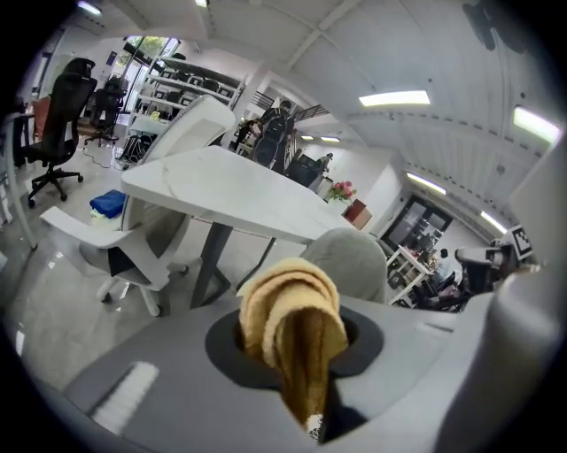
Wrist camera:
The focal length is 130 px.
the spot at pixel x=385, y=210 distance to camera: 390cm
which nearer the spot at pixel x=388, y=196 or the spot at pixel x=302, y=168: The spot at pixel x=302, y=168
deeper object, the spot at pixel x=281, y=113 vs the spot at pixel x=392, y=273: The spot at pixel x=392, y=273
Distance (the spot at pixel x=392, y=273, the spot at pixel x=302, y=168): 294cm
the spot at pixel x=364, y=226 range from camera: 373cm
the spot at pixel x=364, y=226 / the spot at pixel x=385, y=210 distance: 113cm
